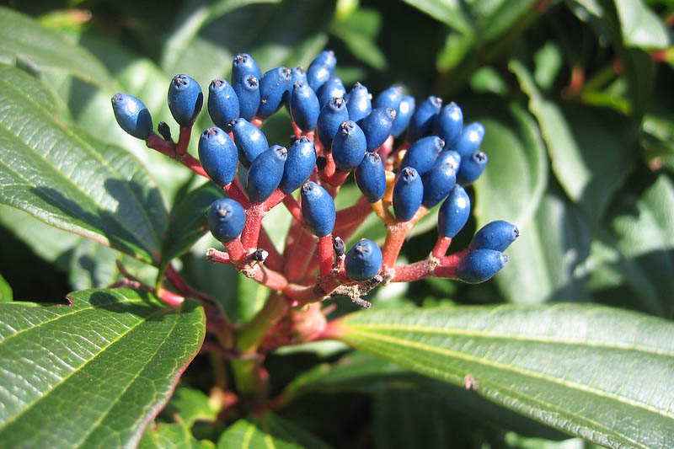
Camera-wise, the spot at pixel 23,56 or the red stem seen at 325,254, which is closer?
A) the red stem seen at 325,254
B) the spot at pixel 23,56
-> A
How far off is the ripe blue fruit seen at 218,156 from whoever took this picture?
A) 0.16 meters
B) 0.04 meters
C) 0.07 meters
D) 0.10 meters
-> D
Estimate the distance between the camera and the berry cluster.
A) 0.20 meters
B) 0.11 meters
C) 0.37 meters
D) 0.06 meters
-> B
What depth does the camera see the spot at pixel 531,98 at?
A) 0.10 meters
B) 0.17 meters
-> B
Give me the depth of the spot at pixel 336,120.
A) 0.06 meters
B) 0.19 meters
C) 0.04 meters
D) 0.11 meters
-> D
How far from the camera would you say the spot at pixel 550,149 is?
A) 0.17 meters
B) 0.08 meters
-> A
